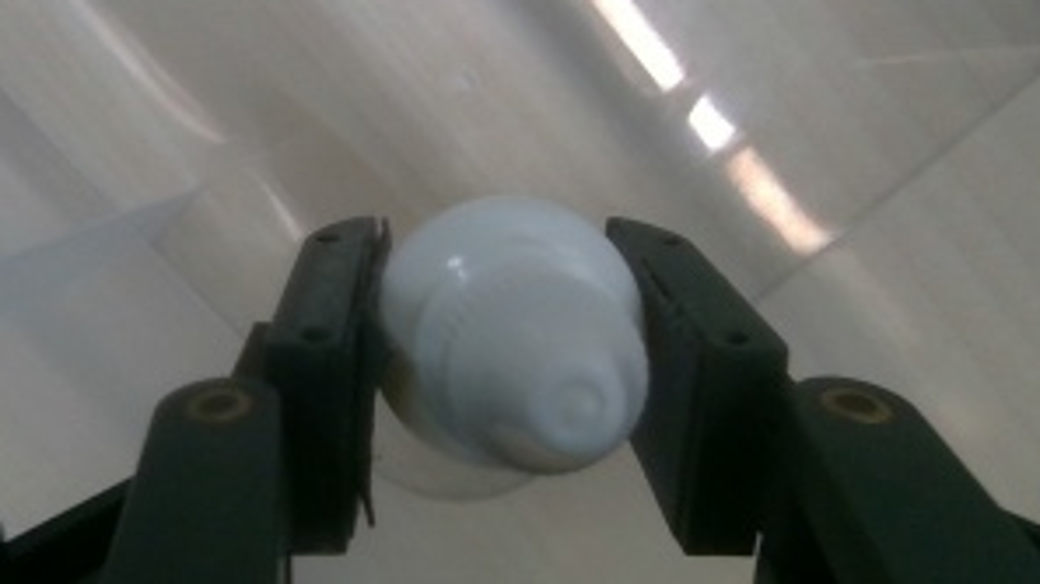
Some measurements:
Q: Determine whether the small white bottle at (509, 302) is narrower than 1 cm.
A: No.
